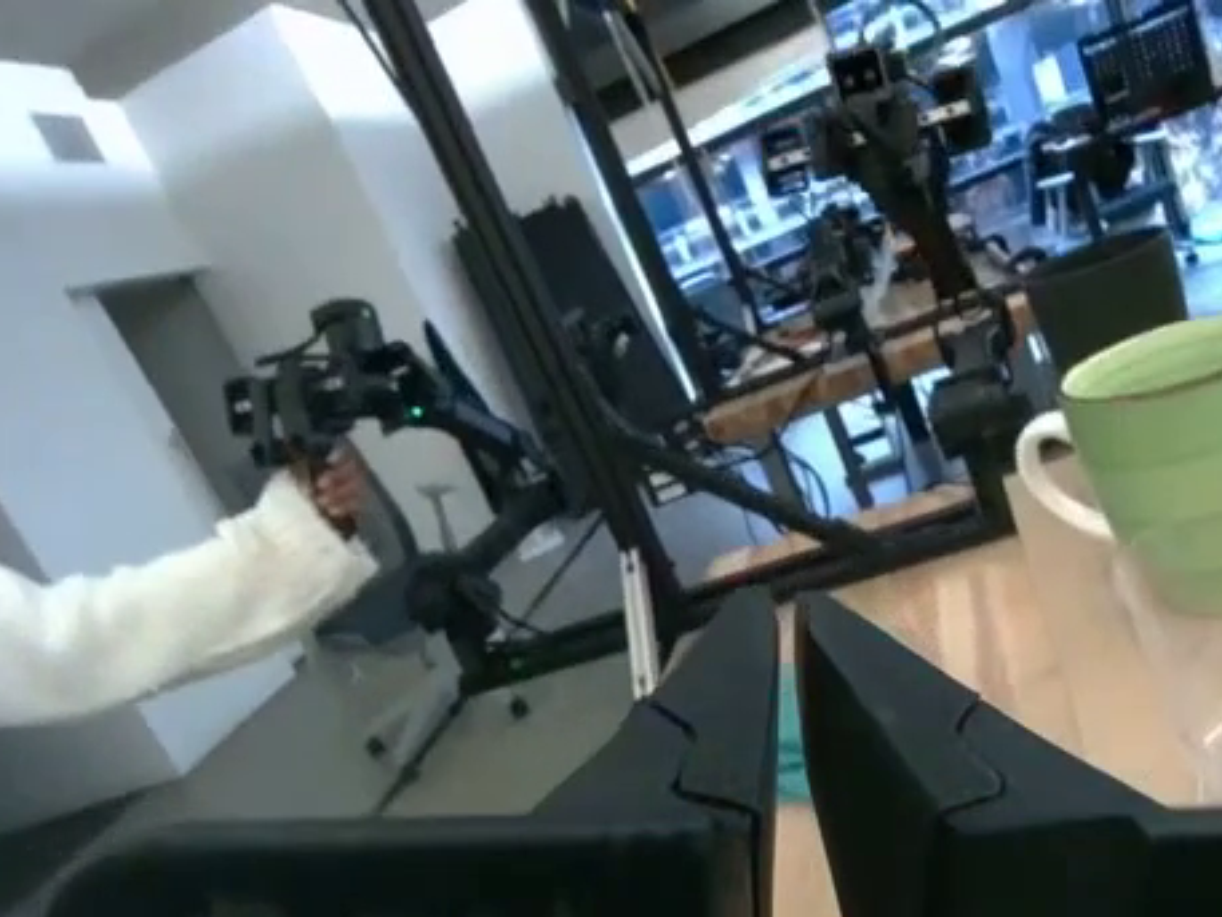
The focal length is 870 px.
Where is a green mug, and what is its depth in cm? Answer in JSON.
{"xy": [1185, 423], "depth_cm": 31.0}
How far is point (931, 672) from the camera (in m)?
0.083
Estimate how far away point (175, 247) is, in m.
3.974
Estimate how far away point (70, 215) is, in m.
3.619
